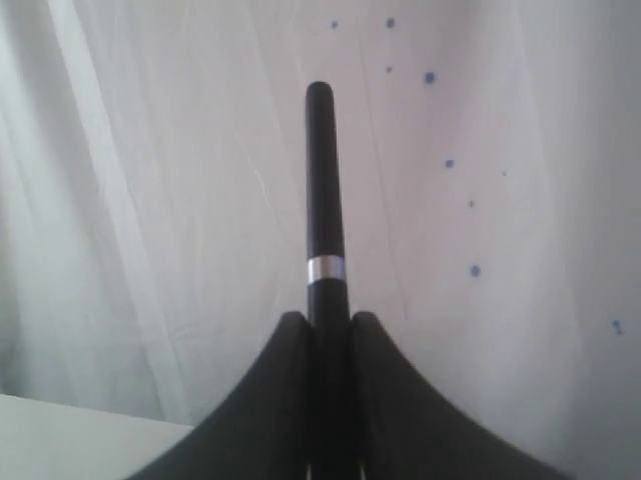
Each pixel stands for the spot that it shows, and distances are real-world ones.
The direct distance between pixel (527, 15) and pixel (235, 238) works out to fifteen inches.
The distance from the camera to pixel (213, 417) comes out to three inches.
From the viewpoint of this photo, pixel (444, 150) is eighteen inches away.
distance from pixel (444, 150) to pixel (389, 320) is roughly seven inches
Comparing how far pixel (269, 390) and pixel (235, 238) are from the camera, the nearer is pixel (269, 390).
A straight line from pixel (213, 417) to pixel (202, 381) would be twenty-six inches long.
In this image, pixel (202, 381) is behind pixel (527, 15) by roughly twelve inches.
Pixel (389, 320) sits twenty inches from the camera.
